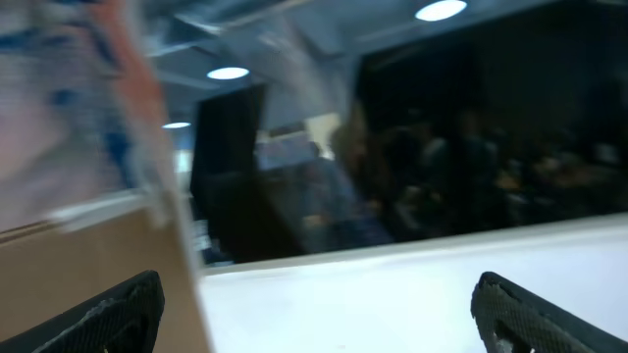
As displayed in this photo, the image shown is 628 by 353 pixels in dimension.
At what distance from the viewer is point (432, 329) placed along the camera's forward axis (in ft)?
2.185

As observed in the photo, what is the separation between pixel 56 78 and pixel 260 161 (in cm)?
42.5

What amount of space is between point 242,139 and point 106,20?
397 mm

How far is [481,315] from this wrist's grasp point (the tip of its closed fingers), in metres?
0.049

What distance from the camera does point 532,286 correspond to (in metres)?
0.610

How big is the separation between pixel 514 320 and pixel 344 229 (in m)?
0.677

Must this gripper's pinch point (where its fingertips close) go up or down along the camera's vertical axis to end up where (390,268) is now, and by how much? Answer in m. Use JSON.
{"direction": "down", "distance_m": 0.160}

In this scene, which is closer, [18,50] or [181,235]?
[18,50]

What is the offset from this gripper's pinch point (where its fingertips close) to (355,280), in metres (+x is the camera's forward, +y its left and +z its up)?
(0.603, -0.088, -0.194)

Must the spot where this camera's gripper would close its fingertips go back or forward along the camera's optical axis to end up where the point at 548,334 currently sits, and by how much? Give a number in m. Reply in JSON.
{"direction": "back", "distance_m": 0.030}

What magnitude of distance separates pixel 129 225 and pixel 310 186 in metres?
0.398

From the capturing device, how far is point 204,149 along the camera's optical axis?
81.9cm

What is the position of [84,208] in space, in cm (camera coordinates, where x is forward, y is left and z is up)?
(57.7, 42.3, -5.7)

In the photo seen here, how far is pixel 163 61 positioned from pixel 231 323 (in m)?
0.696

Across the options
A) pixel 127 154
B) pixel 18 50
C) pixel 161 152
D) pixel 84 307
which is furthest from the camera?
pixel 161 152

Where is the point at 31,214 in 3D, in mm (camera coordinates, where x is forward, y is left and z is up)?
(499, 450, -59)

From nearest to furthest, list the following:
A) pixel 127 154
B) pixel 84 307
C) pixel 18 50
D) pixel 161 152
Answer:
pixel 84 307, pixel 18 50, pixel 127 154, pixel 161 152

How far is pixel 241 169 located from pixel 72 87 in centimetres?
37.5

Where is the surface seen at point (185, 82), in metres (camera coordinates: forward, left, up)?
(0.826, 0.339, 0.246)

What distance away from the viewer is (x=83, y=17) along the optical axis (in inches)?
25.91

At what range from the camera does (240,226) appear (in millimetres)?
802

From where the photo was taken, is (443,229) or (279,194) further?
(279,194)

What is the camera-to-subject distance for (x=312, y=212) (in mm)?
765

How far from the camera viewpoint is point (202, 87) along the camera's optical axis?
2.686ft

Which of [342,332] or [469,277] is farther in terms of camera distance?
[342,332]

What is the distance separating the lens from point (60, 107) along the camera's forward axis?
22.67 inches

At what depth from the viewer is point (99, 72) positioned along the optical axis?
665 mm
